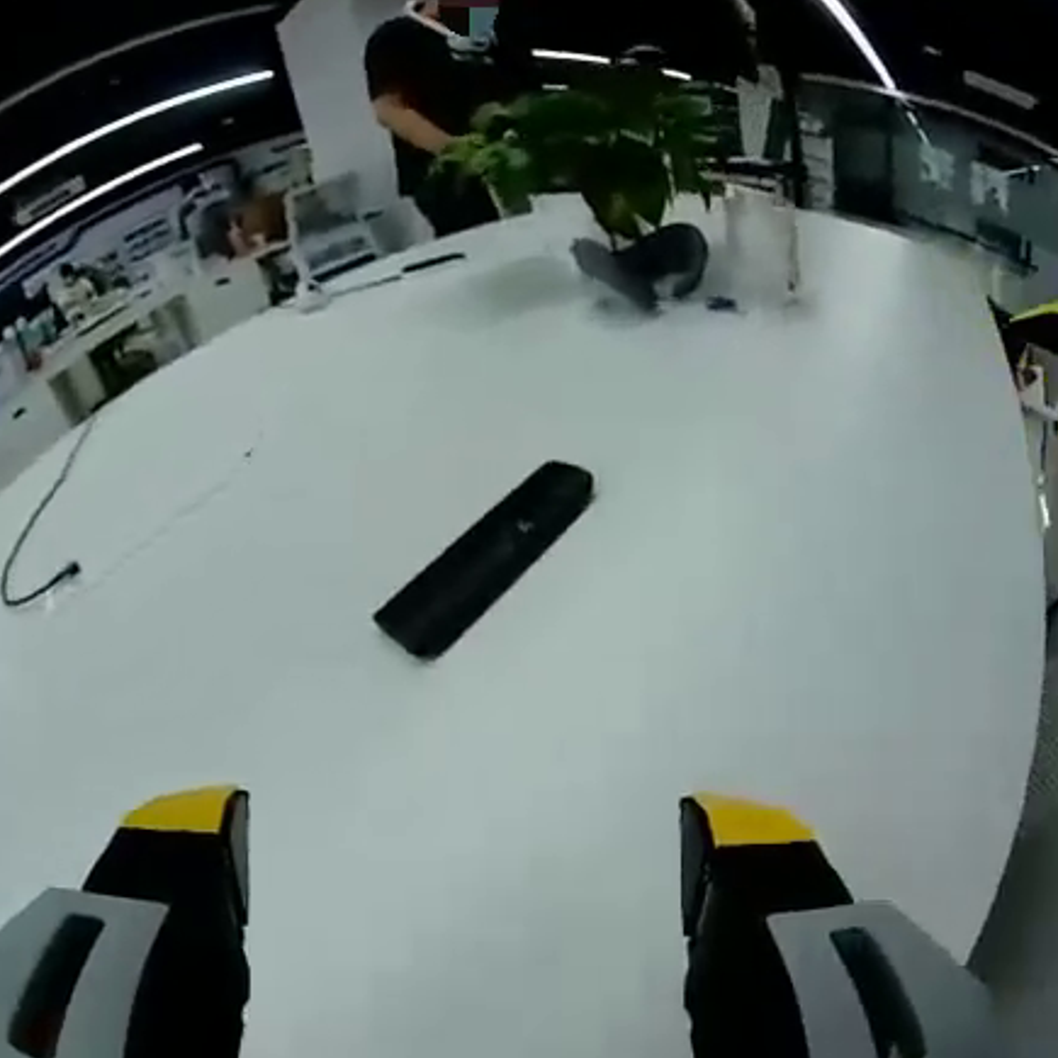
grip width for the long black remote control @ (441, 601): 38 mm.
